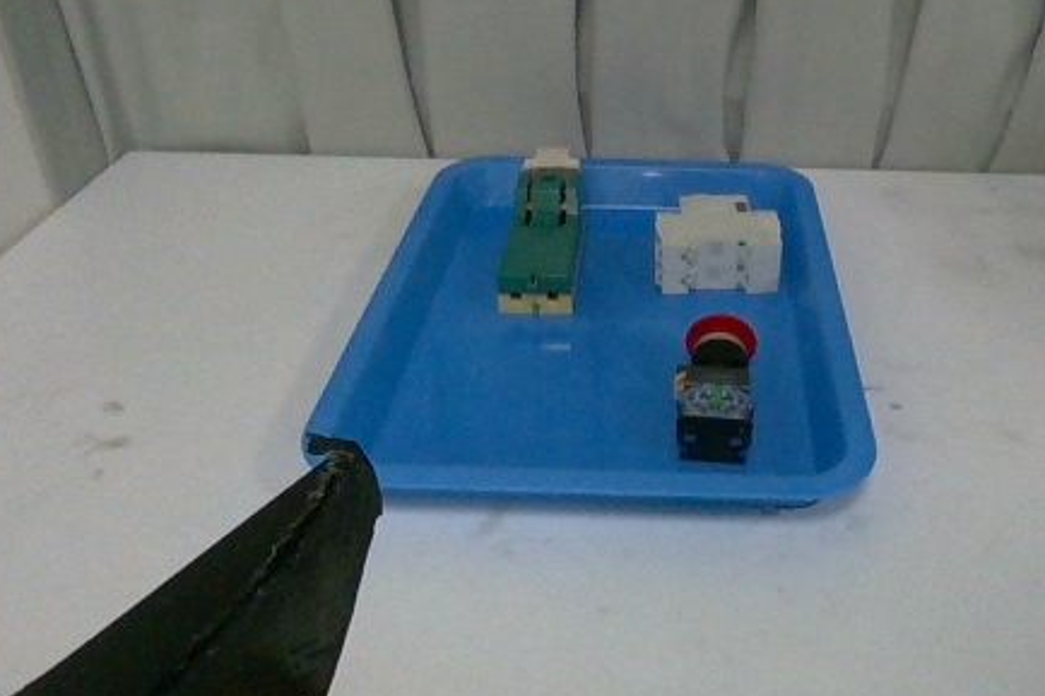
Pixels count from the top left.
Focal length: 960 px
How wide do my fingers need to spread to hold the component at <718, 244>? 0.076 m
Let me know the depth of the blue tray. 0.509 m
